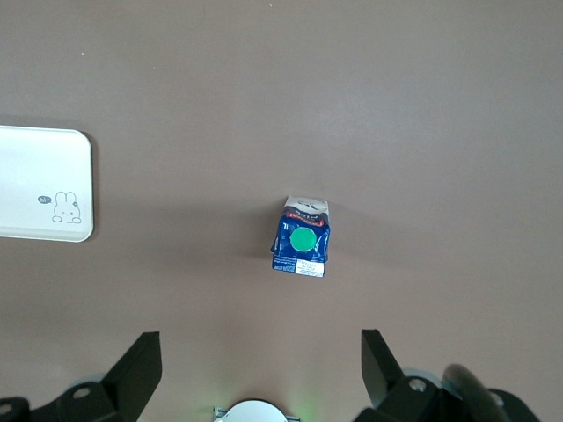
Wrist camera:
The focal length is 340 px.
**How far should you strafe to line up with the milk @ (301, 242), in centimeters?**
Right: 3.7cm.

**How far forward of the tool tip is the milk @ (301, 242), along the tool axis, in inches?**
Around 11.5in.

